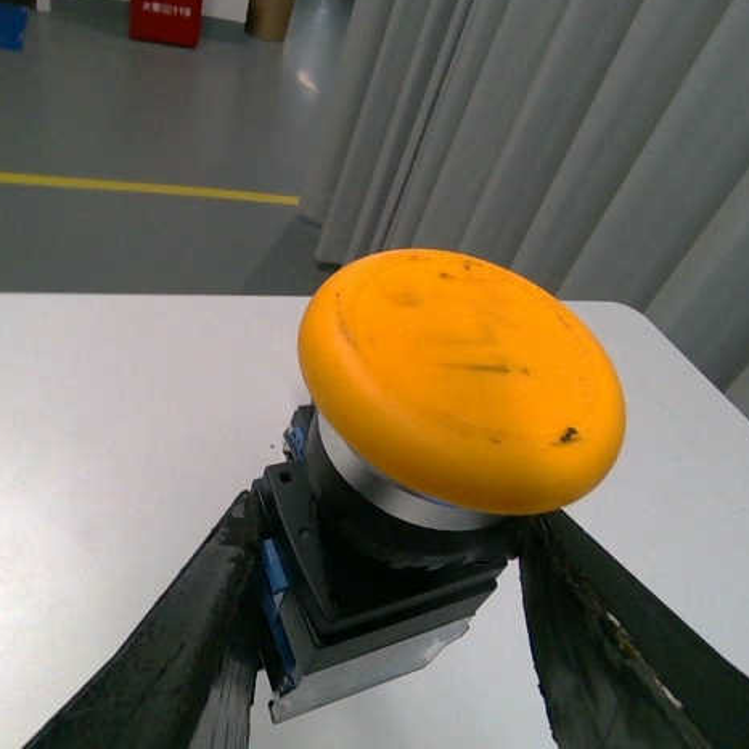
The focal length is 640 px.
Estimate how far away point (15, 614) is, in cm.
26.3
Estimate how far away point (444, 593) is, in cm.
8.8
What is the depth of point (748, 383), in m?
0.65
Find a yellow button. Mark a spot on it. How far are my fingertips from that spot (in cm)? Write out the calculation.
Where the fingertips would meet: at (372, 513), depth: about 10.0 cm
Yellow button: at (458, 370), depth: about 6.9 cm
Forward = object depth - fingertip depth = 6.9 - 10.0 = -3.1 cm
Right of the fingertips: about 0.7 cm
Down from the fingertips: about -2.2 cm
Straight-line distance = sqrt(forward^2 + right^2 + down^2) = sqrt((-3.1)^2 + 0.7^2 + (-2.2)^2) = 3.9 cm
